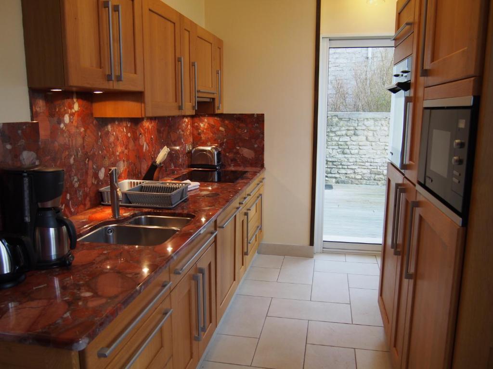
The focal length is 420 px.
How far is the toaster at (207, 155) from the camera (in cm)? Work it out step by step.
Opposite edges: (190, 157), (221, 157)
True size: about 28.8 cm
Size in the image = 221 - 190 = 31 px
Depth = focal length * true size / size in the image = 420 * 28.8 / 31 = 390.2 cm
